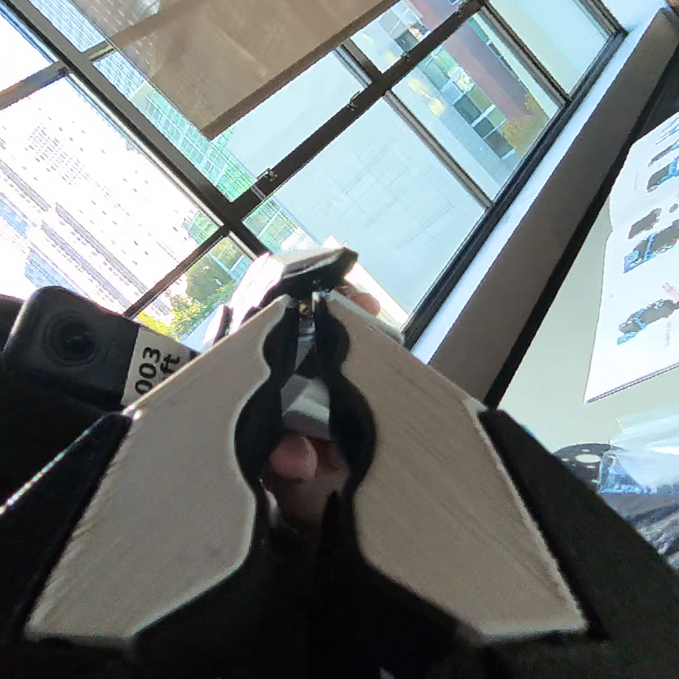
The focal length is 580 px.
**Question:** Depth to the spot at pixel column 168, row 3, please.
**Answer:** About 2.1 m.

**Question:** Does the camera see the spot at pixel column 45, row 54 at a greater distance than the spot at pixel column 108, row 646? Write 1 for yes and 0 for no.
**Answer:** 1

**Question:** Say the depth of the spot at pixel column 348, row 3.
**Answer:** About 2.6 m.

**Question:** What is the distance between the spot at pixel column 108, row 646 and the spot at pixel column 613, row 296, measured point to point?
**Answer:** About 0.4 m.

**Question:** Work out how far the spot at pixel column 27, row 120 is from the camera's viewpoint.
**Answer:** About 2.0 m.

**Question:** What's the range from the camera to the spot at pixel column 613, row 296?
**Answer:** About 0.4 m.

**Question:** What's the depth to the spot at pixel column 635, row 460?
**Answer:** About 0.3 m.

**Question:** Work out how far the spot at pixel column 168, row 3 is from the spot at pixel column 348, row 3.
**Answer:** About 0.8 m.

